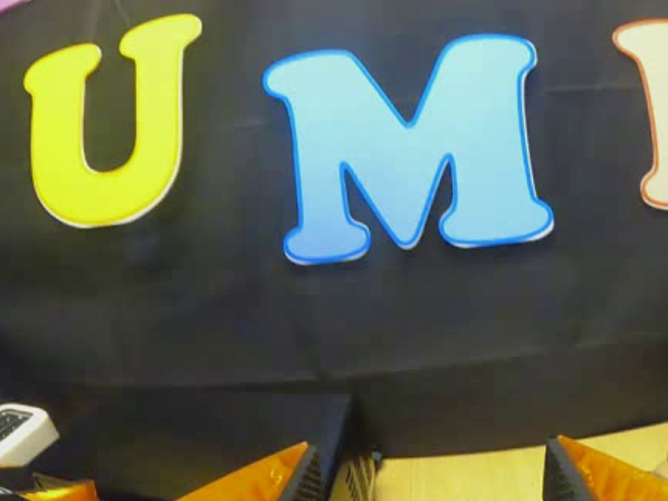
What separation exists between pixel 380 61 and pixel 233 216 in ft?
0.974

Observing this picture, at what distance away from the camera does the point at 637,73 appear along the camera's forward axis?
546 millimetres

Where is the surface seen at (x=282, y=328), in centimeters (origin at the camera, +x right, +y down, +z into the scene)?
(-7.1, 11.7, 66.2)

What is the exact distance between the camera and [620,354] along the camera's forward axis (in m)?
0.603

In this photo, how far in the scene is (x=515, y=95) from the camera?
1.874 ft

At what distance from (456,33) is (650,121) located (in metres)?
0.297

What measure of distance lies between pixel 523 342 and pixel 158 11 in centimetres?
74.6

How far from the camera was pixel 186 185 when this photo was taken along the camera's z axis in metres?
0.652

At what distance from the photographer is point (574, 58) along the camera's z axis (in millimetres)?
558

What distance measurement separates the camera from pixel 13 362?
0.672 meters

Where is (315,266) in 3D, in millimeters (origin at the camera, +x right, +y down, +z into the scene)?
(-24, 23, 641)

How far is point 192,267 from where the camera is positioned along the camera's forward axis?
0.667 metres

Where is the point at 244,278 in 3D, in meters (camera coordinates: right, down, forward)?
(-0.121, 0.042, 0.659)

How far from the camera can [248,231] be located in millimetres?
649

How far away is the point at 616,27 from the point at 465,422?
672 millimetres

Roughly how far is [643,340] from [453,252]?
12.58 inches

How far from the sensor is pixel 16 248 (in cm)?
65.6

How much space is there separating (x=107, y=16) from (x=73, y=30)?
0.198 ft
